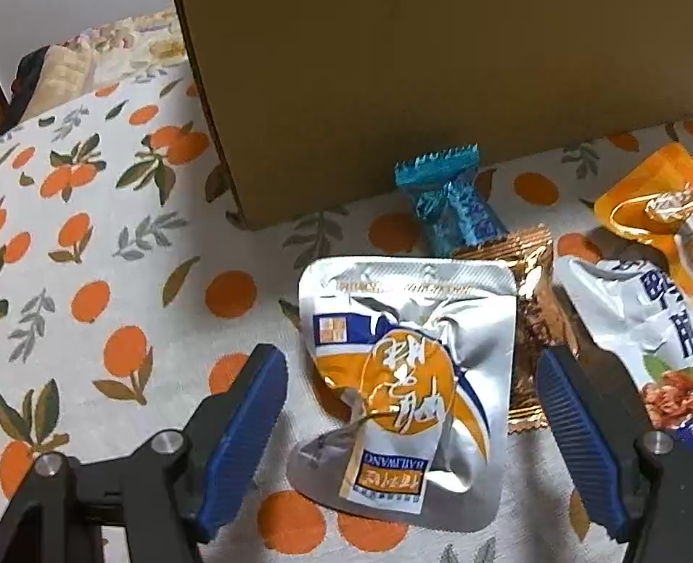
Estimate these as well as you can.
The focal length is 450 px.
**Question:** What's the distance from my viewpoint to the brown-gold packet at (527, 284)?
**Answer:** The estimated depth of the brown-gold packet at (527, 284) from the camera is 13.5 centimeters.

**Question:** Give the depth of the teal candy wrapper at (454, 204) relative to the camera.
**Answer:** The depth at the teal candy wrapper at (454, 204) is 15.6 centimeters.

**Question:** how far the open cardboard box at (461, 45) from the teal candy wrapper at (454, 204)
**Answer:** Straight-line distance, the open cardboard box at (461, 45) to the teal candy wrapper at (454, 204): 5.8 centimeters.

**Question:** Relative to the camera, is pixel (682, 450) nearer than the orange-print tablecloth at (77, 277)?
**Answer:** Yes

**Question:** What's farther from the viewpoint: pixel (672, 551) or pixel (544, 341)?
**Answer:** Checking pixel (672, 551) against pixel (544, 341), the farther from the camera turns out to be pixel (544, 341).

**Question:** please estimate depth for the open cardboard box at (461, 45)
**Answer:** The distance from the camera to the open cardboard box at (461, 45) is 13.3 centimeters.

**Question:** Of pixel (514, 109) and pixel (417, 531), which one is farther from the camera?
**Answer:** Out of pixel (417, 531) and pixel (514, 109), the one further from the camera is pixel (514, 109).

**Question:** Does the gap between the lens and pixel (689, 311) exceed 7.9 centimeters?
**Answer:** Yes

